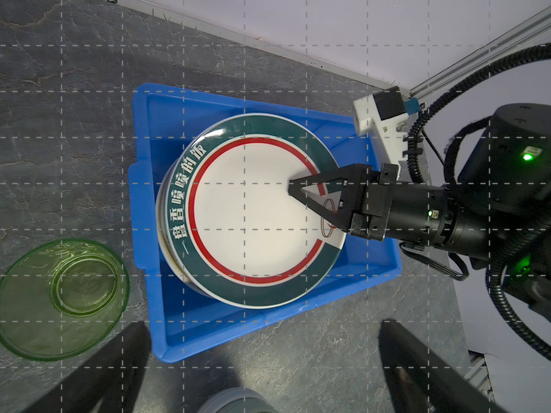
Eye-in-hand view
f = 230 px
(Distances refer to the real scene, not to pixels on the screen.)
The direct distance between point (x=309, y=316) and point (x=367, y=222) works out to 23.4cm.
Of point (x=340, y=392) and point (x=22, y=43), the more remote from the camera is point (x=340, y=392).
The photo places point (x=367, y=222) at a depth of 22.3cm.
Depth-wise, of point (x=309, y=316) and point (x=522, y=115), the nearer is point (x=522, y=115).
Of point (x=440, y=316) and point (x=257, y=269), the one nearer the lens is point (x=257, y=269).
